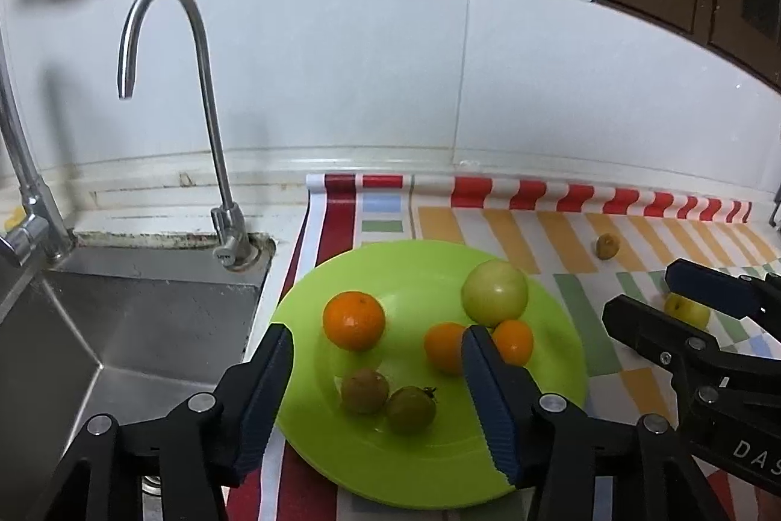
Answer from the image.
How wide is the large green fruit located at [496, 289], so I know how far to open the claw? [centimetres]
5 cm
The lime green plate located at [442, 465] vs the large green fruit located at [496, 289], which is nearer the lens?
The lime green plate
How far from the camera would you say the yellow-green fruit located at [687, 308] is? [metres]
0.23 m
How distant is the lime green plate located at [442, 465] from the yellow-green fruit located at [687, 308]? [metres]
0.24 m
